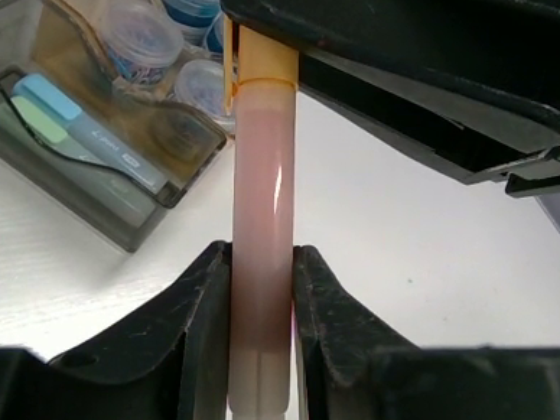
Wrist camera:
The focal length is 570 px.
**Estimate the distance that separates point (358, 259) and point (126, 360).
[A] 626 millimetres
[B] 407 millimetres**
[B] 407 millimetres

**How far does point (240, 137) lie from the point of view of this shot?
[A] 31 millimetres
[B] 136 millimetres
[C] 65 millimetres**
[B] 136 millimetres

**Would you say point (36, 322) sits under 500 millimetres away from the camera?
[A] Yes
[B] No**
[A] Yes

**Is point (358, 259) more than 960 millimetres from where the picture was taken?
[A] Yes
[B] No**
[B] No

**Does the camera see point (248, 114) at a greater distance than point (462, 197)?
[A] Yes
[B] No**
[B] No

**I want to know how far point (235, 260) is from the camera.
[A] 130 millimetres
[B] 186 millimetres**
[A] 130 millimetres

